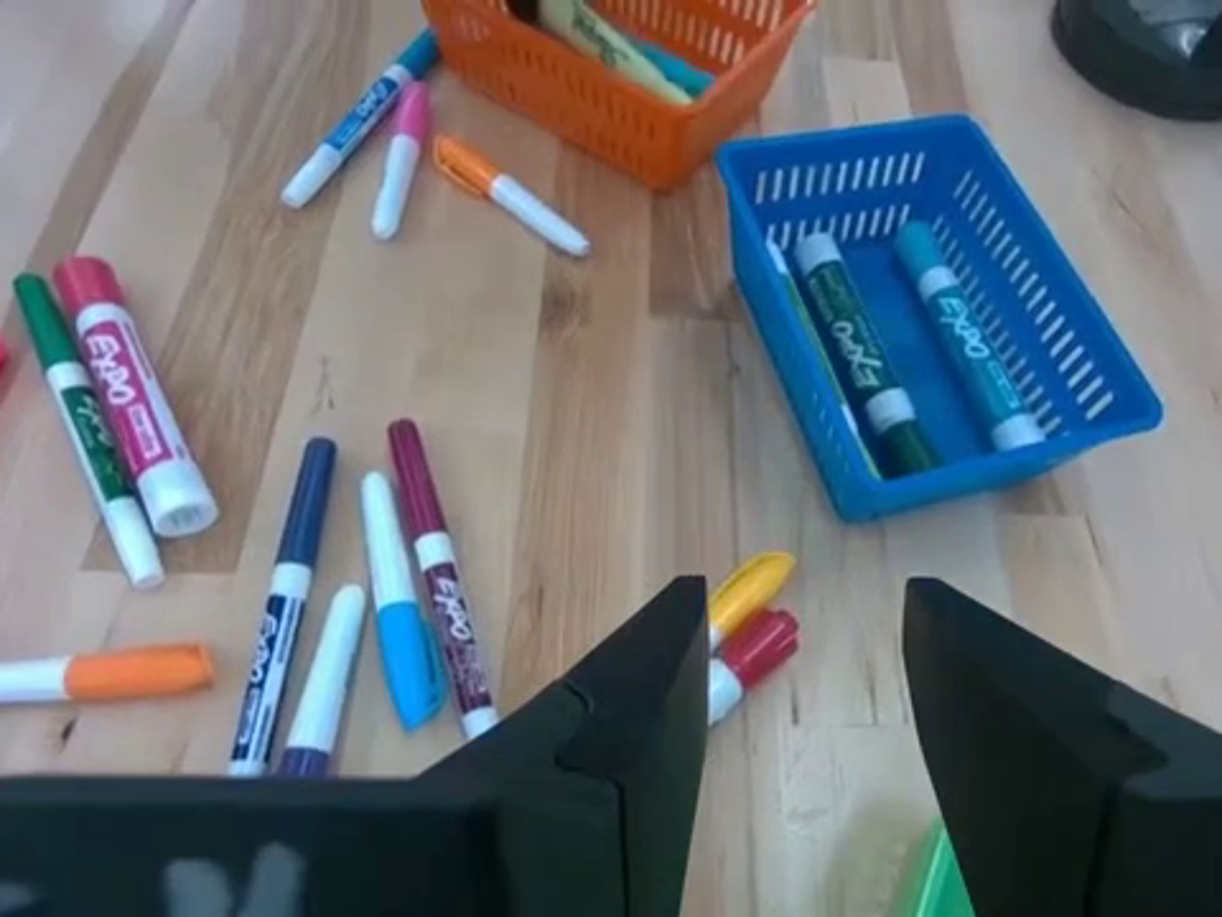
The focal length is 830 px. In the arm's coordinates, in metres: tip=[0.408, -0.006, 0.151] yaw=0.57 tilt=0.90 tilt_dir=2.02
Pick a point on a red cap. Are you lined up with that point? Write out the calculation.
Red cap: at (762, 645)
Where the gripper would land, going straight down: (684, 797)
Offset right in the image ≈ 0.022 m
Offset up in the image ≈ 0.044 m
Image right, in the arm's axes = (cos(yaw), sin(yaw)) = (cos(0.57), sin(0.57)) = (0.842, 0.540)
Image up, in the arm's axes = (-sin(yaw), cos(yaw)) = (-0.540, 0.842)
Move = offset right × image right + offset up × image up = 0.022 × (0.842, 0.540) + 0.044 × (-0.540, 0.842) = (-0.005, 0.049) m
New position = tip + move = (0.408, -0.006) + (-0.005, 0.049) = (0.403, 0.043) m
Length of the move = √((-0.005)² + 0.049²) = 0.049 m
Lined up (within 0.02 m)? 0.049 ≥ 0.02, so no
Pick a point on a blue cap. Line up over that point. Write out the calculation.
Blue cap: at (309, 500)
Where the gripper would land, going straight down: (684, 797)
Offset right in the image ≈ -0.128 m
Offset up in the image ≈ 0.086 m
Image right, in the arm's axes = (cos(yaw), sin(yaw)) = (cos(0.57), sin(0.57)) = (0.842, 0.540)
Image up, in the arm's axes = (-sin(yaw), cos(yaw)) = (-0.540, 0.842)
Move = offset right × image right + offset up × image up = -0.128 × (0.842, 0.540) + 0.086 × (-0.540, 0.842) = (-0.154, 0.003) m
New position = tip + move = (0.408, -0.006) + (-0.154, 0.003) = (0.254, -0.003) m
Length of the move = √((-0.154)² + 0.003²) = 0.154 m
Already lined up (within 0.02 m)? 0.154 ≥ 0.02, so no
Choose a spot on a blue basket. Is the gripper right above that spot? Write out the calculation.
Blue basket: at (859, 179)
Where the gripper would land, going straight down: (684, 797)
Offset right in the image ≈ 0.059 m
Offset up in the image ≈ 0.233 m
Image right, in the arm's axes = (cos(yaw), sin(yaw)) = (cos(0.57), sin(0.57)) = (0.842, 0.540)
Image up, in the arm's axes = (-sin(yaw), cos(yaw)) = (-0.540, 0.842)
Move = offset right × image right + offset up × image up = 0.059 × (0.842, 0.540) + 0.233 × (-0.540, 0.842) = (-0.076, 0.228) m
New position = tip + move = (0.408, -0.006) + (-0.076, 0.228) = (0.332, 0.222) m
Length of the move = √((-0.076)² + 0.228²) = 0.240 m
Lined up (within 0.02 m)? 0.240 ≥ 0.02, so no
